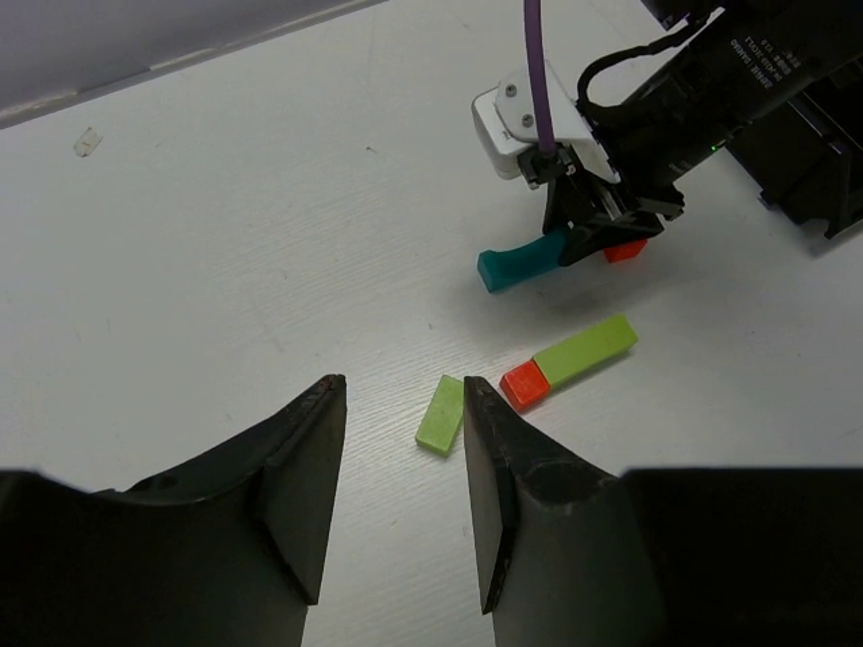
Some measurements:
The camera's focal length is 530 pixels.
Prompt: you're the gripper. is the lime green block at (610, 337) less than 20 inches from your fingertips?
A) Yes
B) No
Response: A)

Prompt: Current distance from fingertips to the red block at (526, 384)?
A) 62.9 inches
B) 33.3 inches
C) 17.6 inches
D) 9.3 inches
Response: D)

